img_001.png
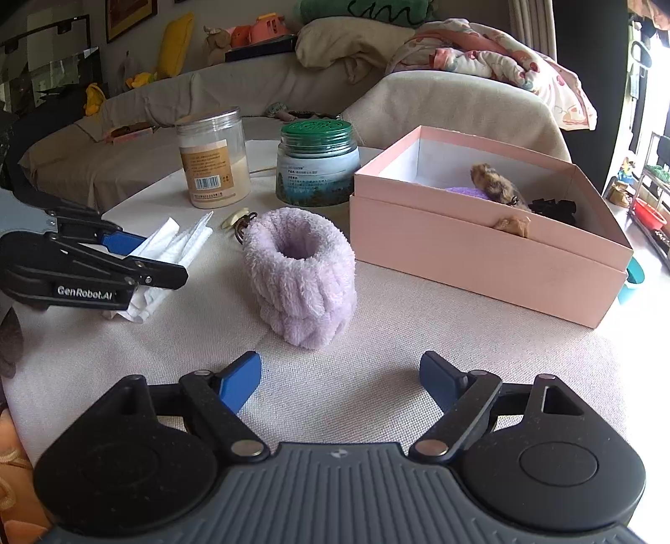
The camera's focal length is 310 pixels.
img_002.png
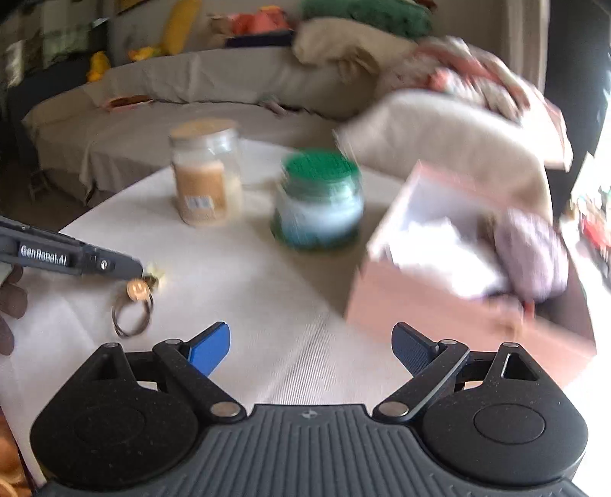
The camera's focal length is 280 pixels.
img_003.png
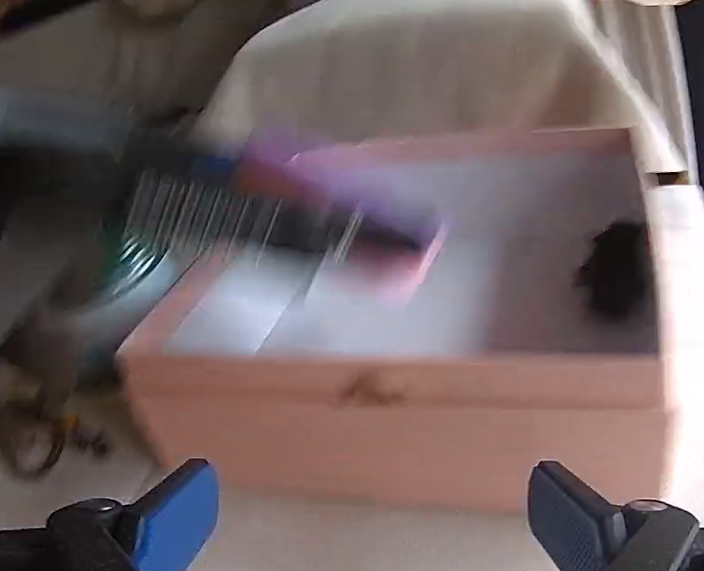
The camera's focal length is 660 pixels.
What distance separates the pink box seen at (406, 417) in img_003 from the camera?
206 mm from the camera.

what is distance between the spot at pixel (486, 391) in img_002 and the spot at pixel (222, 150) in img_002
Roughly 261 mm.

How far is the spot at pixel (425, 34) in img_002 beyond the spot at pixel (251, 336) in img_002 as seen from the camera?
Just about 494 mm.

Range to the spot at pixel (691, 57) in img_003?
852 mm, roughly.

